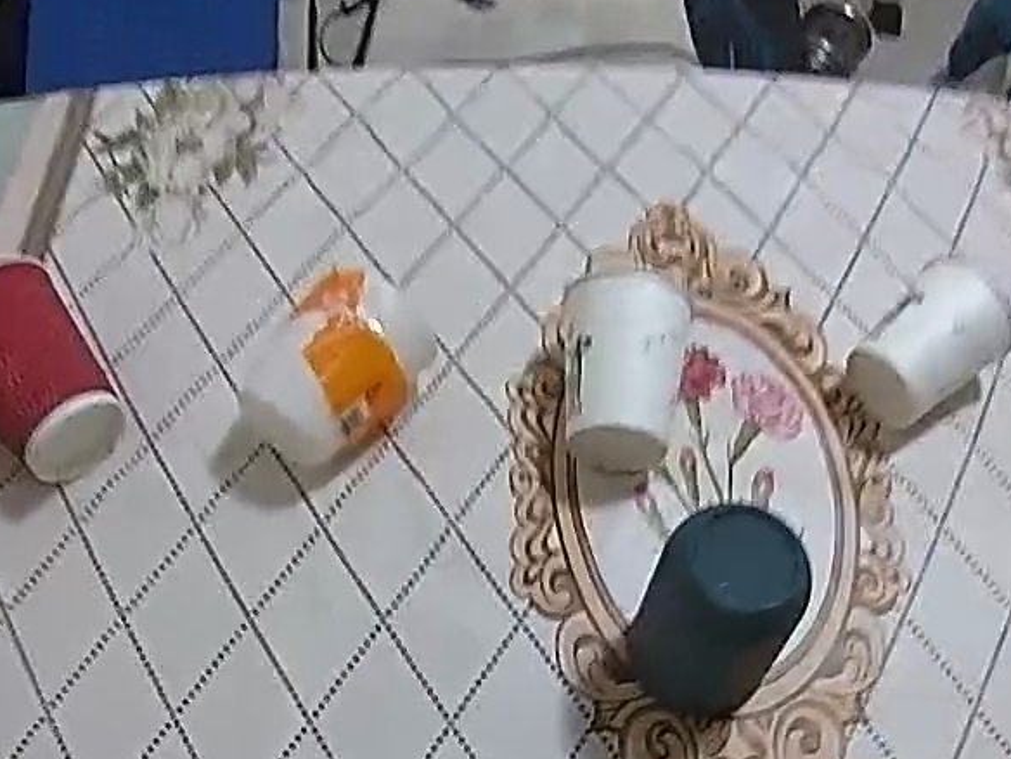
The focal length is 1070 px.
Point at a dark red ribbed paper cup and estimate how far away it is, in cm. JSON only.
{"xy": [25, 368], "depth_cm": 52.6}
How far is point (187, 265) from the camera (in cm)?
64.0
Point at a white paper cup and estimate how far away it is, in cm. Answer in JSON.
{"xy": [627, 373], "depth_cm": 52.2}
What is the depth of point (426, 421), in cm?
57.8
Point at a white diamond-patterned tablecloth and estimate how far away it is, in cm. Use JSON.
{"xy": [359, 723], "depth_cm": 49.7}
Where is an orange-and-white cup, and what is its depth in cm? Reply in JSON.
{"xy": [333, 385], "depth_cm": 51.9}
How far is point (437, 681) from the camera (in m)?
0.51
